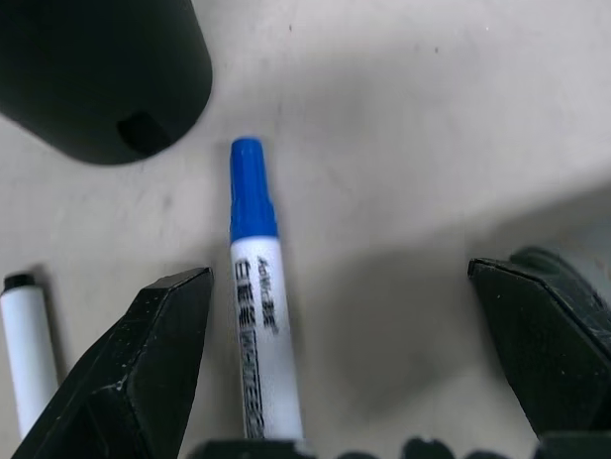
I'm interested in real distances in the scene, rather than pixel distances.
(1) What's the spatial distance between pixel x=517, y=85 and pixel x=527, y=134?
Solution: 1.7 centimeters
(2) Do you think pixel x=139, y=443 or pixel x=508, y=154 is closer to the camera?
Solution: pixel x=139, y=443
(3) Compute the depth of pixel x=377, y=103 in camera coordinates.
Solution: 12.0 centimeters
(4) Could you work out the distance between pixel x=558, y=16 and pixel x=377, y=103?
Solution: 6.8 centimeters
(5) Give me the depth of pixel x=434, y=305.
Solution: 10.0 centimeters
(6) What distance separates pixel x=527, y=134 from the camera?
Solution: 11.4 centimeters
